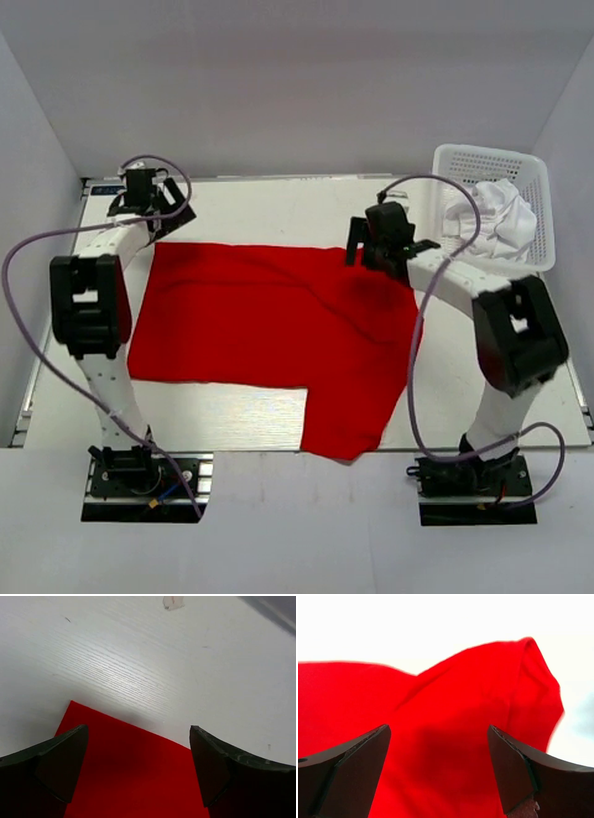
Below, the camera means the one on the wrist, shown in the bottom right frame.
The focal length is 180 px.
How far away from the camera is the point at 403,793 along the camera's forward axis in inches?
8.54

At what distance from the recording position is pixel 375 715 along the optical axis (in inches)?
8.75

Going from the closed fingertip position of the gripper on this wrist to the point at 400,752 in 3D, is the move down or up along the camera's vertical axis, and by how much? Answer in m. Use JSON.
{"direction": "down", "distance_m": 0.034}

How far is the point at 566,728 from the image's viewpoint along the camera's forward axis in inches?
7.75

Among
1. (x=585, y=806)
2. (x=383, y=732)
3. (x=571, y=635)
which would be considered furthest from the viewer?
(x=571, y=635)

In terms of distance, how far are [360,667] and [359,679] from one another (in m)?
0.014

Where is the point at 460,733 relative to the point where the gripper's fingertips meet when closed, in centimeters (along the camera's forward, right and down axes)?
(5.5, 2.3, 1.0)

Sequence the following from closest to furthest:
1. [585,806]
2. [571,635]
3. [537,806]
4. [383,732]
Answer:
1. [585,806]
2. [537,806]
3. [383,732]
4. [571,635]

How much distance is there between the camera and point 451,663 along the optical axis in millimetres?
207

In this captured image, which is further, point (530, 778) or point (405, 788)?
point (405, 788)

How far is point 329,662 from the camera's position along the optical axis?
0.747 ft

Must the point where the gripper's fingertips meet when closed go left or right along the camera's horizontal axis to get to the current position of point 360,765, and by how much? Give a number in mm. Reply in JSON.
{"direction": "left", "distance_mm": 41}

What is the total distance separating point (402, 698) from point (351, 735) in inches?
3.24

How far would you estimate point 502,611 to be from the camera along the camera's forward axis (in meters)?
0.197

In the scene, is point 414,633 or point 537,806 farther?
point 414,633

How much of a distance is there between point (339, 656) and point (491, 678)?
0.619 feet

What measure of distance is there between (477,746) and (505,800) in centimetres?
9.8

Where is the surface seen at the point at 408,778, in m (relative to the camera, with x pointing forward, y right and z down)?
(0.216, -0.045, 0.082)

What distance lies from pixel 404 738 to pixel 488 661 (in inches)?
5.19

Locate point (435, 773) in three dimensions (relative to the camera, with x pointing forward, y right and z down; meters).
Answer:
(0.212, -0.012, 0.075)

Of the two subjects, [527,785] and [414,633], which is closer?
[527,785]

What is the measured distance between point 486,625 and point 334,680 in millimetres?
197

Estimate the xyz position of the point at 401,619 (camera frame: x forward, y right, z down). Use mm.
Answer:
(212, -53, -106)

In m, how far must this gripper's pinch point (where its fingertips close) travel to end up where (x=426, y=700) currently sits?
0.069

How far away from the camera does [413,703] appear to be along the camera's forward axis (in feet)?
0.702

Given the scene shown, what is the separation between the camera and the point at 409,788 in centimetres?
21.6

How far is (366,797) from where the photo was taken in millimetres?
107
